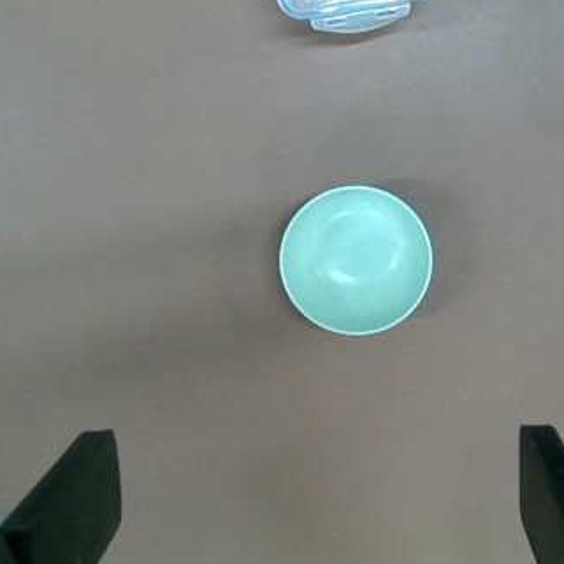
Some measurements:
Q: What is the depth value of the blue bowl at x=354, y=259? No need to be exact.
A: ~63 cm.
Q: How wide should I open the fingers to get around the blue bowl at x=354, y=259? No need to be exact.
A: ~14 cm.
